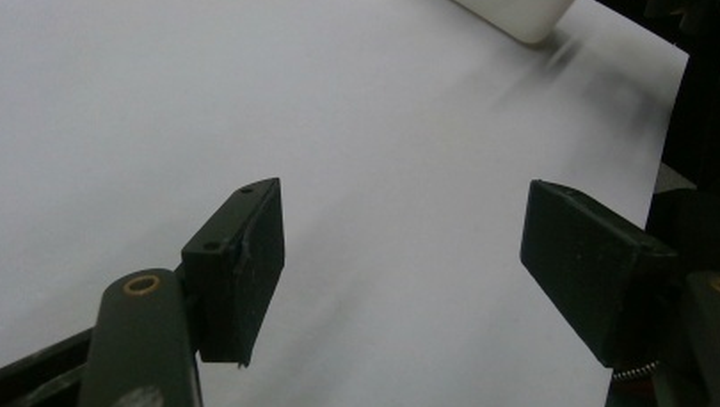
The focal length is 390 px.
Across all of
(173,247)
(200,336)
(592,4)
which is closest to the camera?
(200,336)

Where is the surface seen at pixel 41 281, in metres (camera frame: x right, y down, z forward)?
(-0.120, 0.030, 0.146)

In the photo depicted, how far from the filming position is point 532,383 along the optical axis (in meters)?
0.173

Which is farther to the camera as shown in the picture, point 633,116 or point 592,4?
point 592,4

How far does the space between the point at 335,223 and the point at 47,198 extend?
12.5 cm

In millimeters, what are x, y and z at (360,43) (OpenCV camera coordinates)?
(0, -121, 290)

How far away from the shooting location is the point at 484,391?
16.5 centimetres

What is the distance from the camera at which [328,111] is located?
24.0 cm

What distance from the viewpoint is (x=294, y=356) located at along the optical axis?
0.154 meters

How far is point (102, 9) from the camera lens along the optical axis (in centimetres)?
24.0

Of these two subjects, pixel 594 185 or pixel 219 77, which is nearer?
pixel 219 77

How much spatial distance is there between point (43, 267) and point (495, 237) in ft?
0.688

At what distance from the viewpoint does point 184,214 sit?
0.177 meters

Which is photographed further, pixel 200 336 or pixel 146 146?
pixel 146 146

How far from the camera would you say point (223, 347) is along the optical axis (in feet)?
0.239

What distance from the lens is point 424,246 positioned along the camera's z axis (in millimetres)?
201

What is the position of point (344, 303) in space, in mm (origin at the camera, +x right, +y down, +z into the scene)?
(-7, 44, 172)

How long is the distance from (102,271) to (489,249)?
18.3 centimetres

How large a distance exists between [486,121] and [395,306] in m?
0.162

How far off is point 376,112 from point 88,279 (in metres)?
0.177

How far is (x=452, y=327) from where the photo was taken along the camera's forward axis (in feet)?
0.586

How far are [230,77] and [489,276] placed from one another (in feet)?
0.621

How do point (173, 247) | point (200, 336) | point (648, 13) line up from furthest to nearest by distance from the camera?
1. point (648, 13)
2. point (173, 247)
3. point (200, 336)
